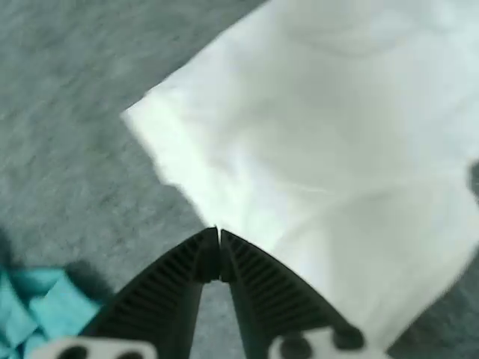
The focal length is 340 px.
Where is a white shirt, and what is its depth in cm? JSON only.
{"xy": [337, 149], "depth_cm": 20.4}
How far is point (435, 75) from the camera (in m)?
0.196
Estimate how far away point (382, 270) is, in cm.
20.6
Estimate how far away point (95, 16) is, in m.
0.220
